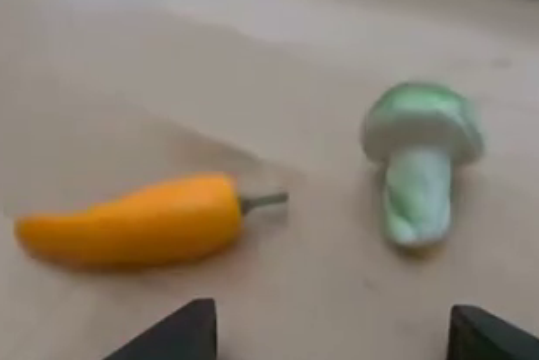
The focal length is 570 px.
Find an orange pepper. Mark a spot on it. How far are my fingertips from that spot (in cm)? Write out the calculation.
Where the fingertips would meet: at (341, 324), depth ≈ 10.9 cm
Orange pepper: at (135, 222), depth ≈ 11.5 cm
Ahead = object depth - fingertip depth = 11.5 - 10.9 = 0.6 cm
Right of the fingertips ≈ -4.1 cm
Down from the fingertips ≈ -1.9 cm
Total distance = √(ahead² + right² + down²) = √(0.6² + (-4.1)² + (-1.9)²) = 4.6 cm
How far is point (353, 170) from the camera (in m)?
0.133
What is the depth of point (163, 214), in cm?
11.6
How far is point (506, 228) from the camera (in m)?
0.118
